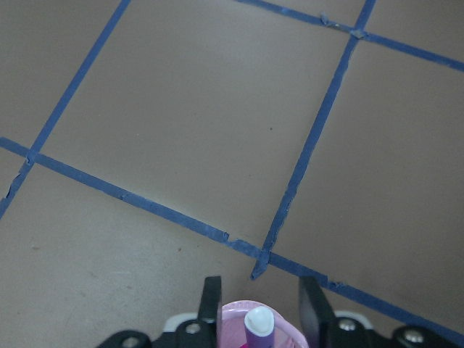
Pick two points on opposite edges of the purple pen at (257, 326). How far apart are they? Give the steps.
Actual span ≈ 1.4 cm
Edge pixels: (245, 326), (273, 326)
Span in pixels = 273 − 245 = 28 px
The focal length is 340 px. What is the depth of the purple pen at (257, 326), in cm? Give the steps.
Depth = focal length × actual span ÷ span in pixels = 340 × 1.4 ÷ 28 = 17.0 cm
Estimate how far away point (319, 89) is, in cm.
32.7
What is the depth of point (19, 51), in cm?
36.4
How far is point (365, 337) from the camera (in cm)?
10.5
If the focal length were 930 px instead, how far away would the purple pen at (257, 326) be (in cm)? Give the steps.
Depth = focal length × actual span ÷ span in pixels = 930 × 1.4 ÷ 28 = 46.5 cm
